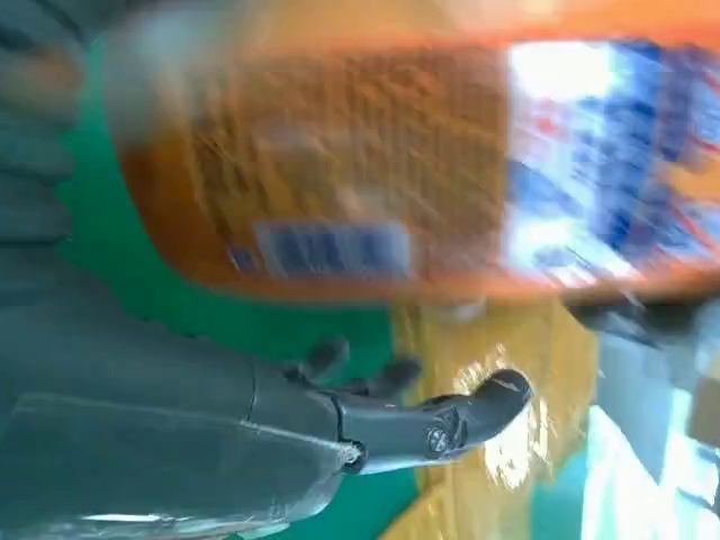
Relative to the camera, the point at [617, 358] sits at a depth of one hundred eight centimetres.
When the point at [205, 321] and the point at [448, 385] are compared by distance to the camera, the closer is the point at [205, 321].
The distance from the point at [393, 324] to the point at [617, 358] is ninety-seven centimetres.
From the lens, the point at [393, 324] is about thirty-two centimetres away.
